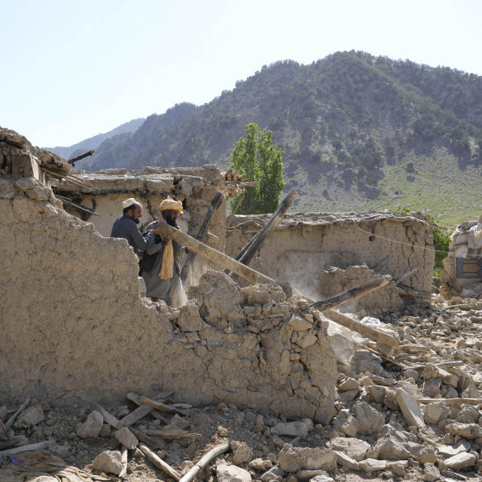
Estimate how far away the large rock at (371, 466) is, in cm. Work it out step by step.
Endpoints: (358, 465), (387, 465)
True size ~ 21.8 cm
Size in the image = 387 - 358 = 29 px
Focal length ~ 530 px
Depth = focal length * true size / size in the image = 530 * 21.8 / 29 = 398.4 cm
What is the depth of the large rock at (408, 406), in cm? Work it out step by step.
Endpoints: (400, 388), (418, 428)
True size ~ 39.8 cm
Size in the image = sqrt((418 - 400)**2 + (428 - 388)**2) = 44 px
Depth = focal length * true size / size in the image = 530 * 39.8 / 44 = 479.4 cm
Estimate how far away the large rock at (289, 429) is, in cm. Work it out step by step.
Endpoints: (270, 429), (313, 428)
True size ~ 34.6 cm
Size in the image = sqrt((313 - 270)**2 + (429 - 428)**2) = 43 px
Depth = focal length * true size / size in the image = 530 * 34.6 / 43 = 426.5 cm
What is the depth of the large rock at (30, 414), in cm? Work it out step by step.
Endpoints: (13, 425), (43, 410)
True size ~ 24.2 cm
Size in the image = sqrt((43 - 13)**2 + (425 - 410)**2) = 34 px
Depth = focal length * true size / size in the image = 530 * 24.2 / 34 = 377.2 cm
